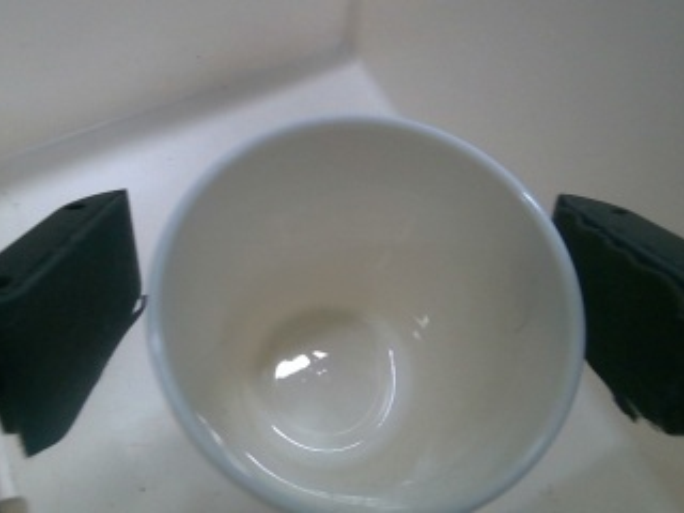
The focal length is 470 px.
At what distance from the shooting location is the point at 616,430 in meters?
0.177

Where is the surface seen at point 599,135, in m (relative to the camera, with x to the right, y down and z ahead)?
(0.073, -0.034, 0.137)

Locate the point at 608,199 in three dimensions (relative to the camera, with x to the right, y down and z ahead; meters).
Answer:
(0.078, -0.017, 0.143)

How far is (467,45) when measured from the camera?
0.170 m

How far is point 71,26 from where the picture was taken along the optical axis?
0.169m

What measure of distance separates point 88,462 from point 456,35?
0.656ft

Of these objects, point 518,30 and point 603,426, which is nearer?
point 518,30

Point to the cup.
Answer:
(366, 315)

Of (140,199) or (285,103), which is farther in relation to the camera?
(285,103)

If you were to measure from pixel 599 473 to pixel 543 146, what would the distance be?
0.116 m

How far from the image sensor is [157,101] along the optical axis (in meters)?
0.213

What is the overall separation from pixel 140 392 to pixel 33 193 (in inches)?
3.99

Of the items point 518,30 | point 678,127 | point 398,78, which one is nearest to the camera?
point 678,127

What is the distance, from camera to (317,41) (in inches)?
9.12

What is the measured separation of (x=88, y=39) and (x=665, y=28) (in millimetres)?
189

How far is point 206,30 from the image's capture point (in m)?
0.199

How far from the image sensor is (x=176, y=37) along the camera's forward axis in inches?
7.63

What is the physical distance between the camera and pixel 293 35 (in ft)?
0.731
